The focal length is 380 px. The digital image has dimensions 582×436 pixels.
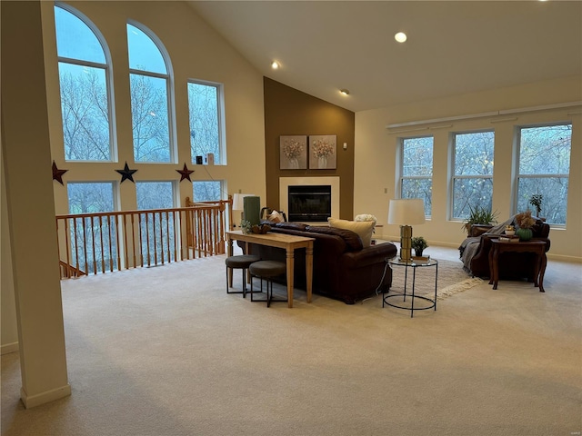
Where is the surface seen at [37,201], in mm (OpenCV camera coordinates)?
(-1424, -95, 2146)

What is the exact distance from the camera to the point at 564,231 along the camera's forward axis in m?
6.22

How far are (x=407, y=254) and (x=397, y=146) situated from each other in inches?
199

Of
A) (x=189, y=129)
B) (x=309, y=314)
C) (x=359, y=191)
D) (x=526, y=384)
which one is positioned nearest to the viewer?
(x=526, y=384)

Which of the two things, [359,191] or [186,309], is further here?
[359,191]

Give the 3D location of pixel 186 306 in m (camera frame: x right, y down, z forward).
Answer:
(-1.09, 0.93, 4.00)

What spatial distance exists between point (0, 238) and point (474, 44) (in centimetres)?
631

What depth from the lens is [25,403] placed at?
222 cm

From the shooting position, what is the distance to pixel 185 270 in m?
5.68

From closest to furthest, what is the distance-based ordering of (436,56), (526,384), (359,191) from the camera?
(526,384) < (436,56) < (359,191)

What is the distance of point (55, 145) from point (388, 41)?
5.63 meters

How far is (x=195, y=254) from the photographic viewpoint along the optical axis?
23.4ft

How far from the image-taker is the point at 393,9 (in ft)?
18.2

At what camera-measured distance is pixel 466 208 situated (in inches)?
293

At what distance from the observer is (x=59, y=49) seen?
621 centimetres

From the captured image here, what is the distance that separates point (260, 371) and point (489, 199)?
6.10m

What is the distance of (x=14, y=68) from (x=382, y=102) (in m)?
7.29

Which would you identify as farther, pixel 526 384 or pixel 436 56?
pixel 436 56

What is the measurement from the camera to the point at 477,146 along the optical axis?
722 cm

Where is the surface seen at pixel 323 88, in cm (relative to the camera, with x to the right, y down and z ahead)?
(71, -284, 838)

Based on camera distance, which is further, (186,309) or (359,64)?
(359,64)

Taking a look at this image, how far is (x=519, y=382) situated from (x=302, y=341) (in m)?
1.53

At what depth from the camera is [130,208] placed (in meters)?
7.02
